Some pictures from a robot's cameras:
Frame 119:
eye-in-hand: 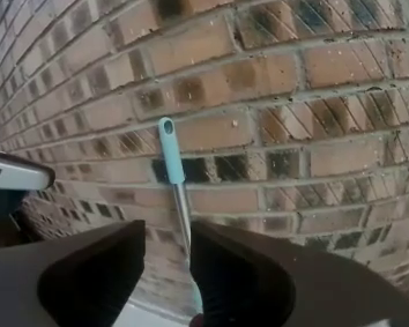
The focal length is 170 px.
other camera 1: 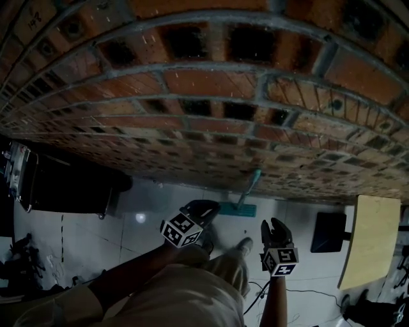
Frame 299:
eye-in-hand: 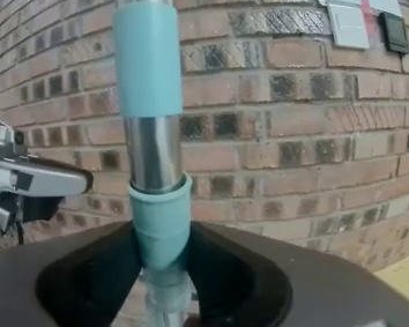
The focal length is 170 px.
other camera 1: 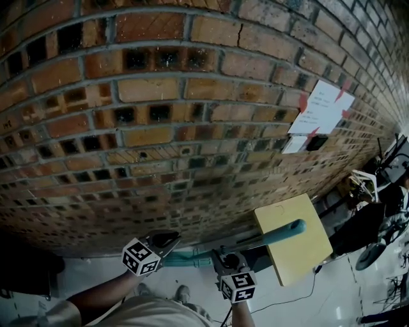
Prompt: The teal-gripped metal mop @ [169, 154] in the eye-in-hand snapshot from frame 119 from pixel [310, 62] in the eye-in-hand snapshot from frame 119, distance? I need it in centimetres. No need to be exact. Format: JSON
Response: {"result_cm": 22}

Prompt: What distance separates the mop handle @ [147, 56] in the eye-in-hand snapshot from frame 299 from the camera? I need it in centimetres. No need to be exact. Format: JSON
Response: {"result_cm": 5}

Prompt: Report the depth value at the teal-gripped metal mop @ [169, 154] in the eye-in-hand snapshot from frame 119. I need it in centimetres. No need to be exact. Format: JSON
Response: {"result_cm": 25}

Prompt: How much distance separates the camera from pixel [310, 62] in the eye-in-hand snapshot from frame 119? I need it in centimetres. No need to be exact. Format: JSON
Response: {"result_cm": 18}

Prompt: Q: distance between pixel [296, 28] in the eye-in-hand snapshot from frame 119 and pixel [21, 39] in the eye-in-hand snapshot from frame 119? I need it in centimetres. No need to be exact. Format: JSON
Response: {"result_cm": 58}

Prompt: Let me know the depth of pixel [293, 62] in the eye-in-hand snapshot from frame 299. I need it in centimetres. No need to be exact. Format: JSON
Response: {"result_cm": 28}

